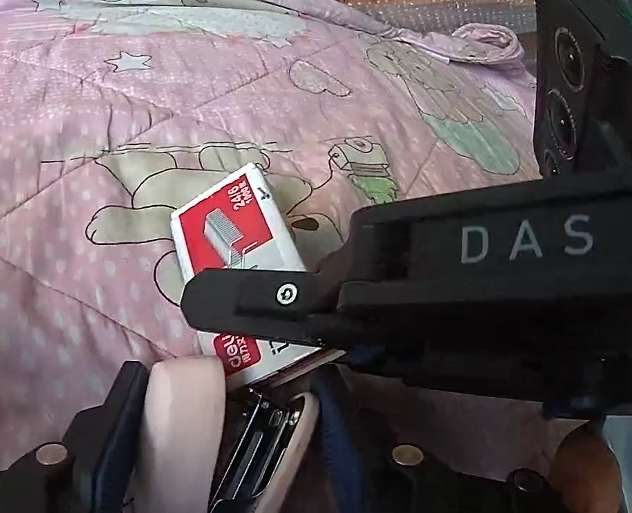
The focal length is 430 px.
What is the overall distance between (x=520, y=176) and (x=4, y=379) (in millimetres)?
363

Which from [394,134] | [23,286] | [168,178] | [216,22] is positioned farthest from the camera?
[216,22]

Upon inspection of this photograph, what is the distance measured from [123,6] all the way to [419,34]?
0.335 meters

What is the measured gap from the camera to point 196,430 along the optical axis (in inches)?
3.39

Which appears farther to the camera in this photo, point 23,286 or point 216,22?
point 216,22

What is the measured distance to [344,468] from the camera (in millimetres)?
84

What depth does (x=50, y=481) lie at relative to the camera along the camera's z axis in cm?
5.9

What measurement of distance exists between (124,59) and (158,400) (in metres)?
0.220

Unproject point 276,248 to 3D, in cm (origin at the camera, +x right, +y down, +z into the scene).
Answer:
(-1.2, -0.2, 13.4)

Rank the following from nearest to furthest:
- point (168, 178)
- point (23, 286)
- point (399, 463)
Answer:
point (399, 463) < point (23, 286) < point (168, 178)

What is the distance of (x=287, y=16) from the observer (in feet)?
1.132

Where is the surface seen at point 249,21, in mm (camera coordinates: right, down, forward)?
(-47, -198, 316)

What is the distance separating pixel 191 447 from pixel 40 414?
0.051 metres

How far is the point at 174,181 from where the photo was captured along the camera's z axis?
17.1 centimetres

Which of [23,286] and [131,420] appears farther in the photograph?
[23,286]

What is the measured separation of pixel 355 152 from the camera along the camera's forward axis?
0.238 m

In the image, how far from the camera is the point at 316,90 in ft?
0.896

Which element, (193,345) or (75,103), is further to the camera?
(75,103)

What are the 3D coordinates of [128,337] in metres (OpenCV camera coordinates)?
(-0.058, 0.026, 0.122)

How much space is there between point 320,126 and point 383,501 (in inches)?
8.29

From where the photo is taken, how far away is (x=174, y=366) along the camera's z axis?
9.6 cm

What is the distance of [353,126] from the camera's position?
0.842 ft

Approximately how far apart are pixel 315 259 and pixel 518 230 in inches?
4.65
